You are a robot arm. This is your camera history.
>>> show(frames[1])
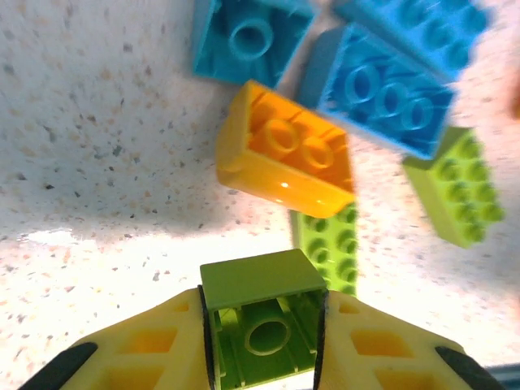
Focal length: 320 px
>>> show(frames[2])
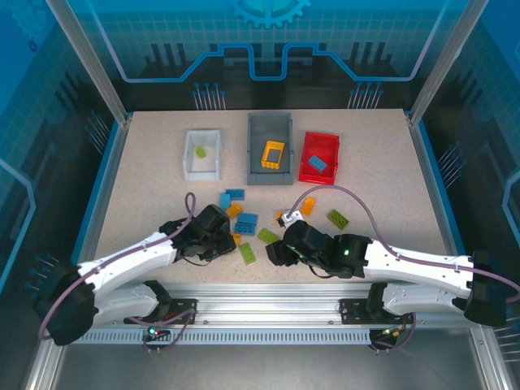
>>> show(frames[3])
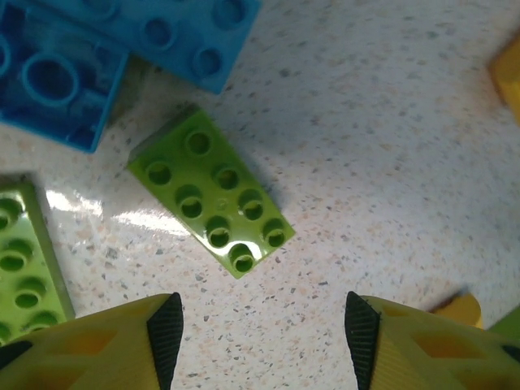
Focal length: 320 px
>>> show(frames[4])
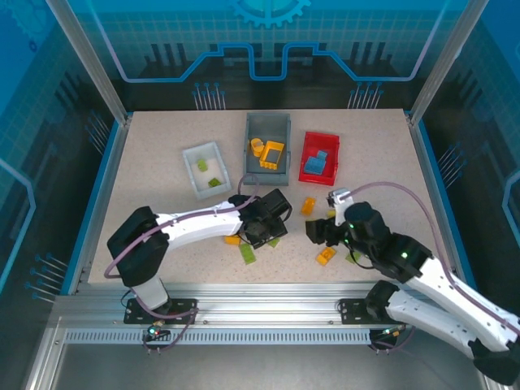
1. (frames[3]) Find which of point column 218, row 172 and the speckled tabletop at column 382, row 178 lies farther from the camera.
Given point column 218, row 172 and the speckled tabletop at column 382, row 178, the farther one from the lens is the speckled tabletop at column 382, row 178.
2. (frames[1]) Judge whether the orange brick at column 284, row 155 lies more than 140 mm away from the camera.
no
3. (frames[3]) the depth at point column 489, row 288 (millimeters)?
The image puts point column 489, row 288 at a depth of 223 mm.
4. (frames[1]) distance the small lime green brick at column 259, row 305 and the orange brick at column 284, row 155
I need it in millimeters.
Straight-line distance, the small lime green brick at column 259, row 305 to the orange brick at column 284, row 155: 49 mm.
